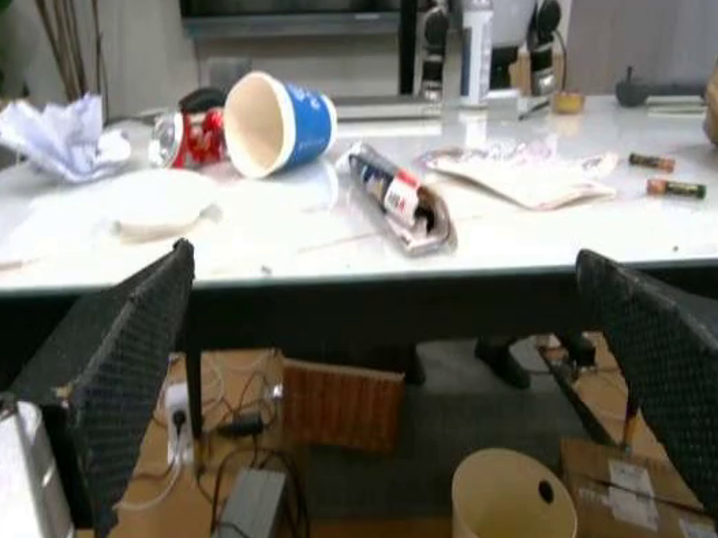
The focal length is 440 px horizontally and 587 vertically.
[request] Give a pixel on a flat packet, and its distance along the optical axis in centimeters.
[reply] <524, 172>, 44.3cm
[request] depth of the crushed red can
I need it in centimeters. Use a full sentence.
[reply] Looking through the camera, the crushed red can is about 48.3cm away.
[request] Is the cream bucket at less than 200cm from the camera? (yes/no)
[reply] Yes.
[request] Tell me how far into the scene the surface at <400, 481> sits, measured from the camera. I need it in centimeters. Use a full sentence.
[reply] Looking through the camera, the surface at <400, 481> is about 114.3cm away.
